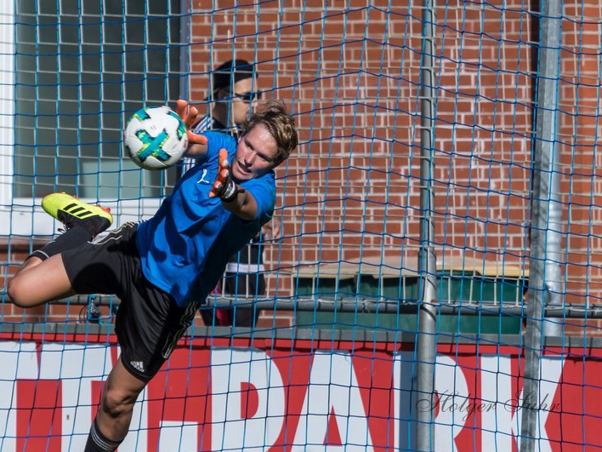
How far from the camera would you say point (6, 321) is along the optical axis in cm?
1653

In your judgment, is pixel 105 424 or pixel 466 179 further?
pixel 466 179

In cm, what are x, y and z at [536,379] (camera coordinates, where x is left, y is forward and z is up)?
(-120, 1322, -78)

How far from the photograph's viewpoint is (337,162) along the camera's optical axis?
1897 cm

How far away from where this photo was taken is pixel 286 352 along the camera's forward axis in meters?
14.9

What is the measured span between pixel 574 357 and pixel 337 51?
17.5 feet

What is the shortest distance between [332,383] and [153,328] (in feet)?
10.6

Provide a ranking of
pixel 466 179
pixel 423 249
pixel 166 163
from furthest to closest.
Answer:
pixel 466 179 > pixel 423 249 > pixel 166 163

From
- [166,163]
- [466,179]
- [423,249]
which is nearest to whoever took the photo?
[166,163]

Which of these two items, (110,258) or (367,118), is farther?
(367,118)

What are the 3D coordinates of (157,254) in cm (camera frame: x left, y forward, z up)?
(65, 1170, -13)

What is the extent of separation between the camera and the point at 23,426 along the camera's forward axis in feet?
50.1

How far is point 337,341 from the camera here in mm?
14829

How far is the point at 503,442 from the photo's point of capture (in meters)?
14.6

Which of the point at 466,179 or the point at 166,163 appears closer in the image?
the point at 166,163

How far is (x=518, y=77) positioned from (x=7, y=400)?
5.14m

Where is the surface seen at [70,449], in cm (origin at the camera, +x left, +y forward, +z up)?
(135, 1513, -132)

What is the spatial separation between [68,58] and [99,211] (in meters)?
7.56

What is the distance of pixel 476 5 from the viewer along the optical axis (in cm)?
1539

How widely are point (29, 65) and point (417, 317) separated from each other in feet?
20.9

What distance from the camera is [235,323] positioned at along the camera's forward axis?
52.9 ft

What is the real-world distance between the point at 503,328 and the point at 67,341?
2.81 m

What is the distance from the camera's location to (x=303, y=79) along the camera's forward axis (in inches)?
767
